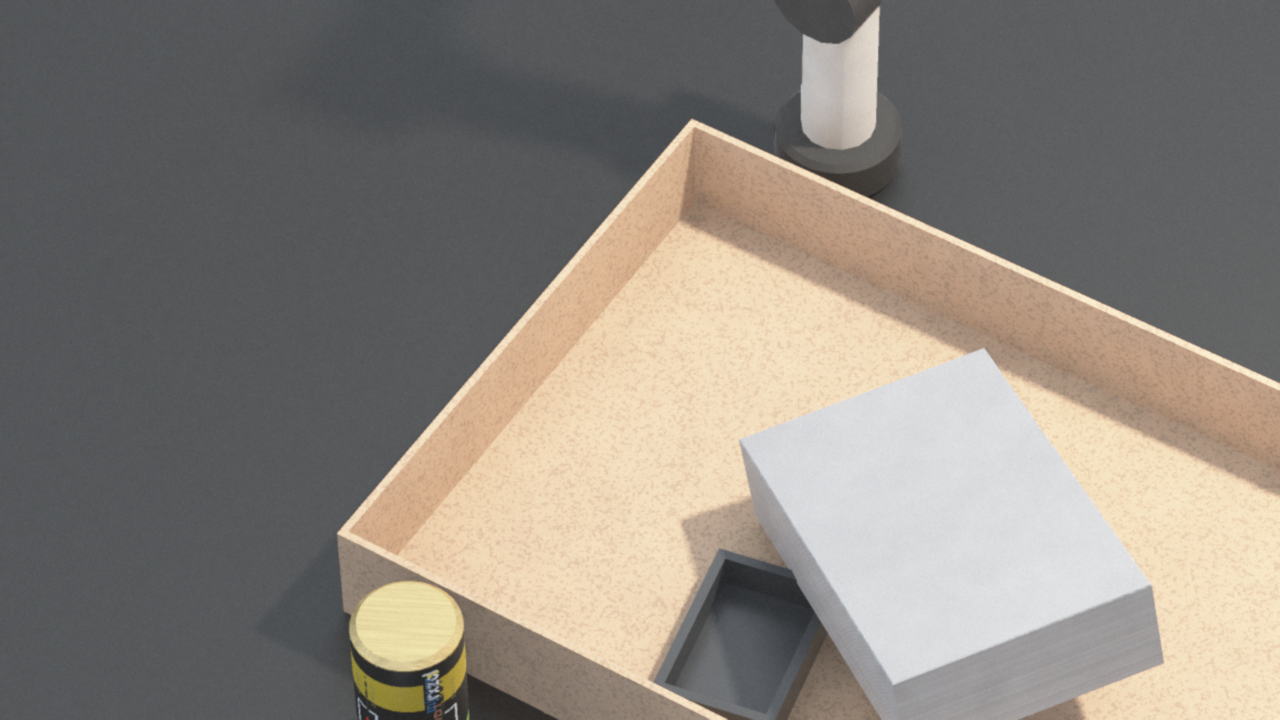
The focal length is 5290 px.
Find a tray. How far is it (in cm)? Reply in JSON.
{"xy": [744, 641], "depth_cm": 319.0}
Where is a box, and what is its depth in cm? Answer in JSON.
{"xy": [951, 549], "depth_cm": 309.8}
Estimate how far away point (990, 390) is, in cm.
320.5
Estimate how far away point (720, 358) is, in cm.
334.2
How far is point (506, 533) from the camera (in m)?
3.25
